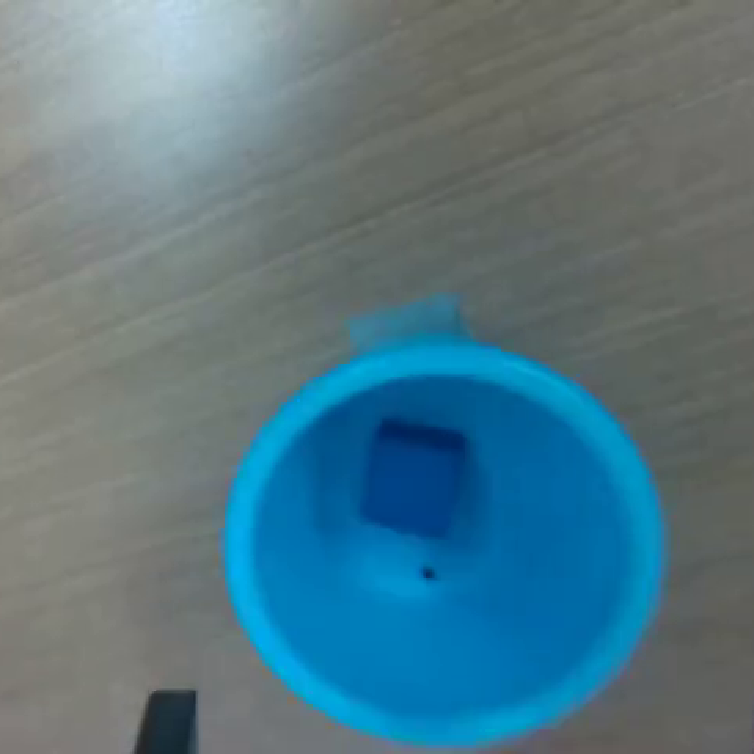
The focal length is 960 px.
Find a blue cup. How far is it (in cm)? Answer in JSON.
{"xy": [443, 522], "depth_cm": 26.2}
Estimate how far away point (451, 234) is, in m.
0.277
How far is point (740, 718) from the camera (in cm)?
30.1
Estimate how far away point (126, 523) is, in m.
0.313
